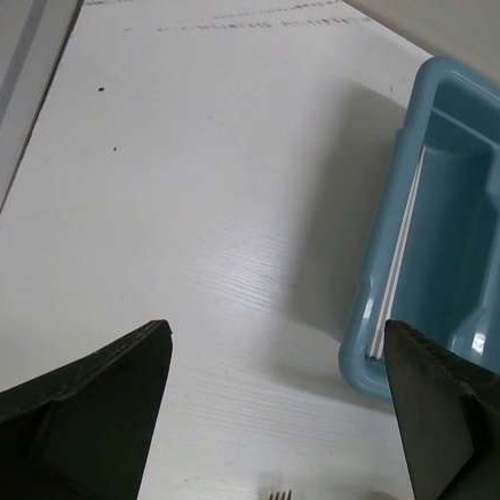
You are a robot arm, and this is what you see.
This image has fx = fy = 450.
Is the tray at (475, 260) to the right of the tool center point of the end effector? Return JSON.

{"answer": true}

Would the gripper fingertips undershoot the tray at (475, 260) given a forward move of 0.1 m? Return JSON.

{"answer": true}

